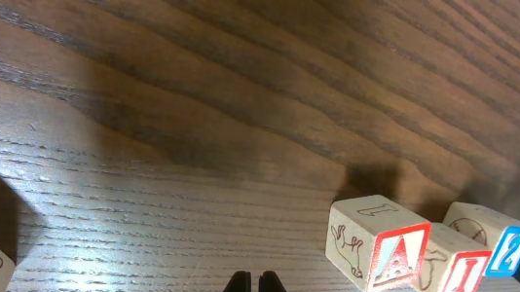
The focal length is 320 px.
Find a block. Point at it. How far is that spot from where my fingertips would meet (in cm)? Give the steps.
Where the fingertips would meet: at (249, 287), depth ≈ 9.5 cm
Block: at (377, 237), depth ≈ 12.1 cm
Forward = object depth - fingertip depth = 12.1 - 9.5 = 2.6 cm
Right of the fingertips ≈ 4.9 cm
Down from the fingertips ≈ -1.0 cm
Distance = √(forward² + right² + down²) = √(2.6² + 4.9² + (-1.0)²) = 5.6 cm
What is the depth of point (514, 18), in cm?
15.2
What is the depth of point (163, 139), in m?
0.109
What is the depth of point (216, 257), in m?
0.134
